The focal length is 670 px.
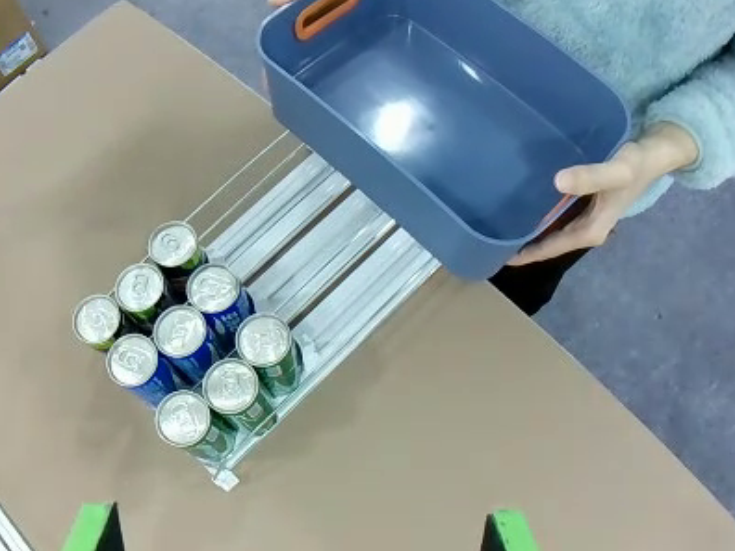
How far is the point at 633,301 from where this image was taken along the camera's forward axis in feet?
5.791

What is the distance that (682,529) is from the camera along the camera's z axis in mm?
671

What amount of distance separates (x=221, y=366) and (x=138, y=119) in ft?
1.466

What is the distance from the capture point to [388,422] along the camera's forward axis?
2.345 ft

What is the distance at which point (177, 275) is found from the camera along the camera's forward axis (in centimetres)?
69.0

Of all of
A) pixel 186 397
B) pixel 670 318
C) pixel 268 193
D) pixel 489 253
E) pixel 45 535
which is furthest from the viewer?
pixel 670 318

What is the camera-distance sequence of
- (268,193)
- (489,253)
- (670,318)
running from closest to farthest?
(489,253), (268,193), (670,318)

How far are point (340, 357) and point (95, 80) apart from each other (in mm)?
550

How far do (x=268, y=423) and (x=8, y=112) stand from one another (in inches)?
24.46

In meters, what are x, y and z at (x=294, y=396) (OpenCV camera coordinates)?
(-0.079, 0.132, 0.720)

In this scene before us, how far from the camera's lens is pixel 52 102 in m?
0.884

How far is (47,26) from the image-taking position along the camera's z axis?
6.802 feet

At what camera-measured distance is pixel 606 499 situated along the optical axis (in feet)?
2.242

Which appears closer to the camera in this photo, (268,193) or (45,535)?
(45,535)

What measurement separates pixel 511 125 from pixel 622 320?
1.299 m

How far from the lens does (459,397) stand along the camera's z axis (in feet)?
2.379

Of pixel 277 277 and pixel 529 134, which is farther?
pixel 277 277

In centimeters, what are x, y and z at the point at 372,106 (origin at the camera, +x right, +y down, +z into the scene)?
(0.6, -15.9, 61.8)

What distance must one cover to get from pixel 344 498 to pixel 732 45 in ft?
1.993

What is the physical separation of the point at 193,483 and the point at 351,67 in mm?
468

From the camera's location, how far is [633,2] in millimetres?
514

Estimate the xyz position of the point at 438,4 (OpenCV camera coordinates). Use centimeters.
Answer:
(7.2, -25.8, 60.1)

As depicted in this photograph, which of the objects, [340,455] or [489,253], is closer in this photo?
[489,253]
